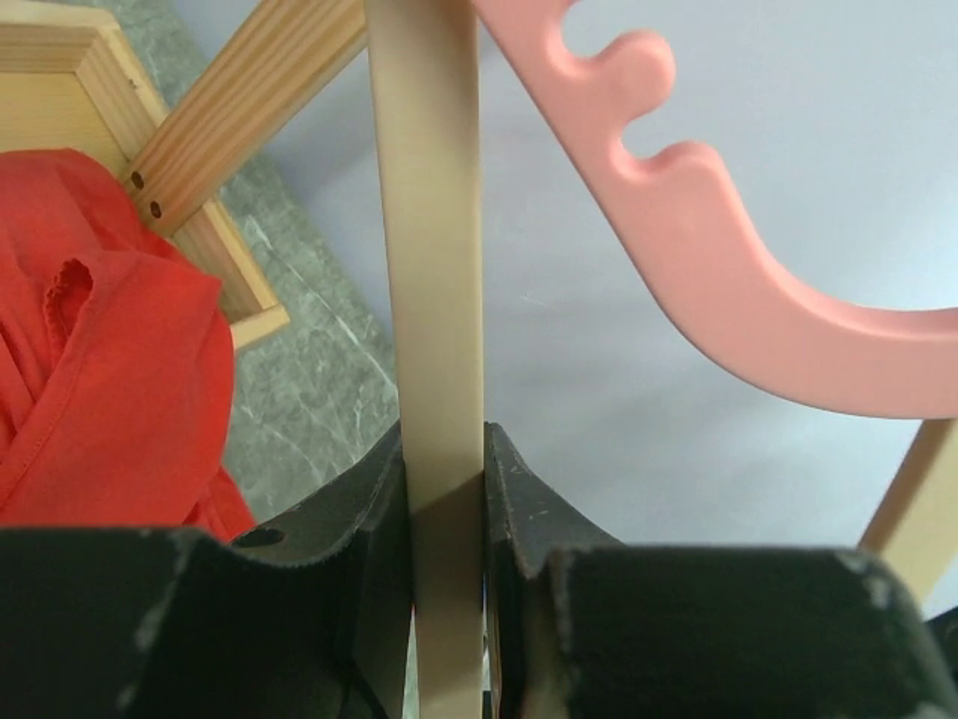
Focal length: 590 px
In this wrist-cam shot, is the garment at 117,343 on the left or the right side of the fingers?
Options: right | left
left
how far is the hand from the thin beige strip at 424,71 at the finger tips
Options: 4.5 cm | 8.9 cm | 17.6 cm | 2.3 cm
8.9 cm
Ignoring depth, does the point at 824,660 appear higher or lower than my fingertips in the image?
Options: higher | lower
lower
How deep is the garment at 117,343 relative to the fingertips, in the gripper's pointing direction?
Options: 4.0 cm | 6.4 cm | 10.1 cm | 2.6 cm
10.1 cm
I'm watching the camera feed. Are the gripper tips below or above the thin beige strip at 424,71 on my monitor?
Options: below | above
below
